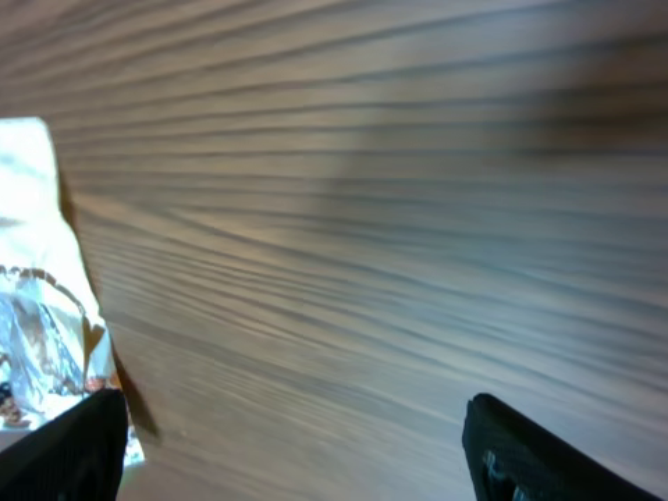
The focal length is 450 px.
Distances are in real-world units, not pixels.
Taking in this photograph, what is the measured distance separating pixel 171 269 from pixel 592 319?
166 millimetres

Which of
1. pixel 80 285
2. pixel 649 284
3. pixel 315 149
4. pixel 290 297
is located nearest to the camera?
pixel 649 284

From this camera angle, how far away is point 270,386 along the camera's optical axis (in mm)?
215

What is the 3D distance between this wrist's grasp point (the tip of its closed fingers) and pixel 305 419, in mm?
130

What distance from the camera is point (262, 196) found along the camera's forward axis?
164 mm

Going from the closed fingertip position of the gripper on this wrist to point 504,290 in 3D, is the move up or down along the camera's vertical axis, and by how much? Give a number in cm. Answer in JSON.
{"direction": "up", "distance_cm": 2.2}

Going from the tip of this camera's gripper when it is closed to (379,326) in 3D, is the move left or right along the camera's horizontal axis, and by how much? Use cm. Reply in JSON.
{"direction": "right", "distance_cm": 2.4}

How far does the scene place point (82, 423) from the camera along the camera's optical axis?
0.074m

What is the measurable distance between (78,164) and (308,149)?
122 millimetres

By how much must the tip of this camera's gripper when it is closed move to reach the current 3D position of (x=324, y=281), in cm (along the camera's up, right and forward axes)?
(2.3, 0.4, 7.6)

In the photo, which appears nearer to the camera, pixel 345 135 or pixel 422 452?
pixel 345 135

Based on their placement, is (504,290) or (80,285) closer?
(504,290)

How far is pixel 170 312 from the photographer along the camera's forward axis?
222 mm

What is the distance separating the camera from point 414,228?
145 millimetres

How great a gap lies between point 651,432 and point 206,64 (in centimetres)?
18.2

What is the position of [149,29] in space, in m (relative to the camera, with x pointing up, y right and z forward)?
(0.077, -0.064, 0.151)

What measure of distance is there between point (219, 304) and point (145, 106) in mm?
90

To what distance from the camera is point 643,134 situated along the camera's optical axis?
0.110 meters

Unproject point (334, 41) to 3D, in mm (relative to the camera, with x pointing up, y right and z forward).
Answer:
(60, 0, 128)

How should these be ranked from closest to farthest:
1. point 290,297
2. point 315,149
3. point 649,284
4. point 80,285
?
point 649,284 → point 315,149 → point 290,297 → point 80,285

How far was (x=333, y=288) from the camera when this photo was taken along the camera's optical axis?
171 millimetres

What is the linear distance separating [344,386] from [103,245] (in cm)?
13.8

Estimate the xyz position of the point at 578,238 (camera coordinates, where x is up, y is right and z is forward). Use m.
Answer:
(0.003, 0.066, 0.126)

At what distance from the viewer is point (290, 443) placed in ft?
0.756

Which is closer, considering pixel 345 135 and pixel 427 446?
pixel 345 135

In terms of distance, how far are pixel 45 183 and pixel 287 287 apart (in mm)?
133

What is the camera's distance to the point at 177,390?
0.839 feet
